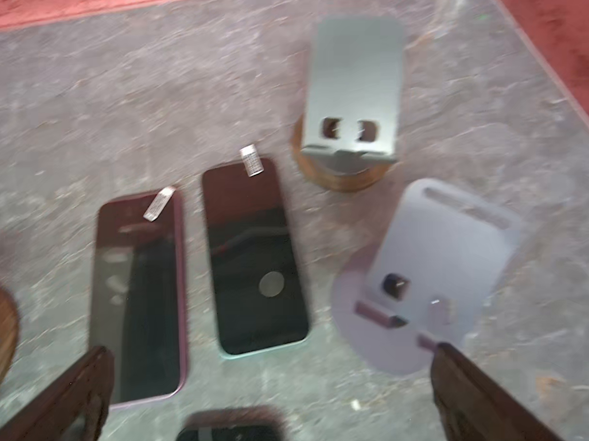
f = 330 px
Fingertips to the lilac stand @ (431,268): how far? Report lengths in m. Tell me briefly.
Distance from the fingertips to the lilac stand: 0.128m.
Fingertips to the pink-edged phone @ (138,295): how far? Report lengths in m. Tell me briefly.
Distance from the fingertips to the pink-edged phone @ (138,295): 0.192m.
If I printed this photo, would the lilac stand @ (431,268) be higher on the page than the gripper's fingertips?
Yes.
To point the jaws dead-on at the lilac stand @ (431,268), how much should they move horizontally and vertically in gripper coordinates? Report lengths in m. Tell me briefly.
You'd move 0.094m right and 0.036m down.
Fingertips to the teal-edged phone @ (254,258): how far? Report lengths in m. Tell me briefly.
Distance from the fingertips to the teal-edged phone @ (254,258): 0.169m.
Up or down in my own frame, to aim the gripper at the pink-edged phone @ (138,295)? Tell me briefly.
It's down in the gripper's frame.
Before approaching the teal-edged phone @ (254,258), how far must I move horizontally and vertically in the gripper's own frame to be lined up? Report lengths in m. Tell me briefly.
The gripper should go 0.007m left and 0.085m down.
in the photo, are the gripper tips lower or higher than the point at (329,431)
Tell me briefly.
The gripper tips are higher in the photo.
